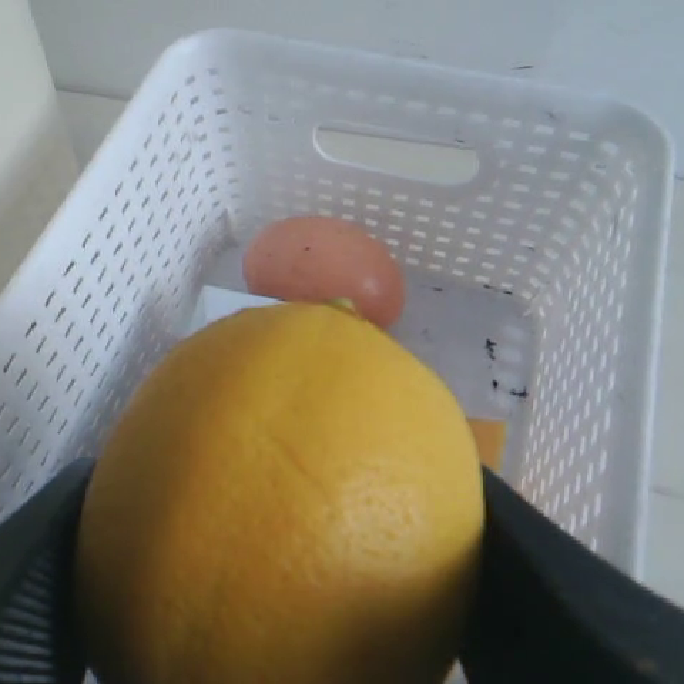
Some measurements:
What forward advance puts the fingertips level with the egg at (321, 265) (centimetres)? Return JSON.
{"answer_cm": 11.9}
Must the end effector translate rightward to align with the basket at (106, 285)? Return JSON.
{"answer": false}
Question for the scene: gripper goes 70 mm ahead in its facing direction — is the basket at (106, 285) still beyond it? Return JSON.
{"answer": true}
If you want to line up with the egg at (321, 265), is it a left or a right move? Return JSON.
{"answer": "right"}
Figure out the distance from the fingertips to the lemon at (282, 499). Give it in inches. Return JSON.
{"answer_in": 1.8}
